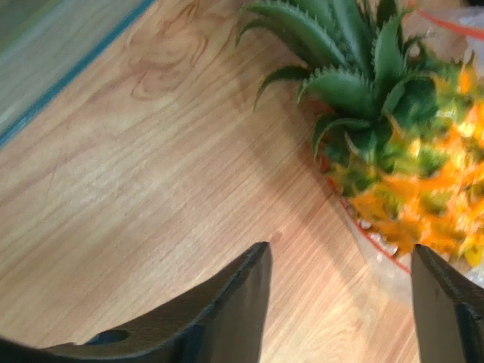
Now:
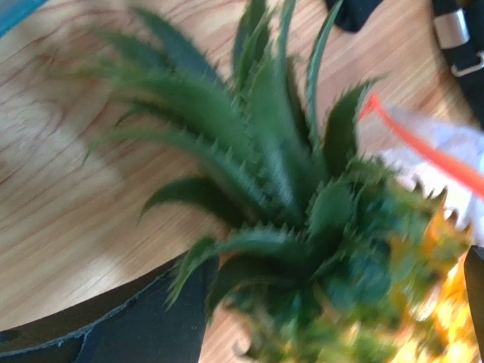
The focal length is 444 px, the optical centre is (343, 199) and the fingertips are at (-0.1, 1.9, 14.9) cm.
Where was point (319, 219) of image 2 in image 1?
[381, 69]
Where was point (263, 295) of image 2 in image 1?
[351, 136]
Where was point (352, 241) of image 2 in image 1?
[406, 83]
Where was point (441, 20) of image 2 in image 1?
out of view
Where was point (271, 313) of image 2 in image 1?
[356, 146]
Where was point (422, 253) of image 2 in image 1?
[460, 91]
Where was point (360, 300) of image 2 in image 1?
[418, 121]
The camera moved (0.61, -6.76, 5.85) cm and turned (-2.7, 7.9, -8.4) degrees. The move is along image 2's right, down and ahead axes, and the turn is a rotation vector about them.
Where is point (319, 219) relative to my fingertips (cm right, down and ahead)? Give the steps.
Same point in image 1: (381, 69)
Lens distortion: small
With the camera's turn undone = (381, 69) rotated by (2.7, -7.9, 8.4) degrees = (340, 49)
Shift in y = 49 − 219 = -170 px
Pixels from centre = 49 − 199 = -150 px
Depth = (focal length × move down − pixels from centre × move ahead) ÷ shift = (444 × (-6.76) − (-150) × 5.85) ÷ (-170) = (-3001.44 − (-877.5)) ÷ (-170) = -2123.94 ÷ (-170) = 12.5 cm
Right of the camera = (x − centre x) × depth ÷ focal length = (319 − 343) × 12.5 ÷ 444 = -0.7 cm
Down from the camera = (y − centre y) × depth ÷ focal length = (219 − 199) × 12.5 ÷ 444 = 0.6 cm
Offset = (right, down, depth) − fingertips = (-0.7, 0.6, 12.5) − (-0.1, 1.9, 14.9) = (-0.6, -1.3, -2.4) cm
Between the fingers? no
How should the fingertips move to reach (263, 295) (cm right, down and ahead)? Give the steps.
Same point in image 1: (351, 136)
Lens distortion: small
With the camera's turn undone = (351, 136) rotated by (2.7, -7.9, 8.4) degrees = (300, 111)
Shift in y = 111 − 295 = -184 px
Pixels from centre = 111 − 199 = -88 px
Depth = (focal length × move down − pixels from centre × move ahead) ÷ shift = (444 × (-6.76) − (-88) × 5.85) ÷ (-184) = (-3001.44 − (-514.8)) ÷ (-184) = -2486.64 ÷ (-184) = 13.5 cm
Right of the camera = (x − centre x) × depth ÷ focal length = (263 − 343) × 13.5 ÷ 444 = -2.4 cm
Down from the camera = (y − centre y) × depth ÷ focal length = (295 − 199) × 13.5 ÷ 444 = 2.9 cm
Offset = (right, down, depth) − fingertips = (-2.4, 2.9, 13.5) − (-0.1, 1.9, 14.9) = (-2.3, 1.0, -1.4) cm
Between the fingers? maybe
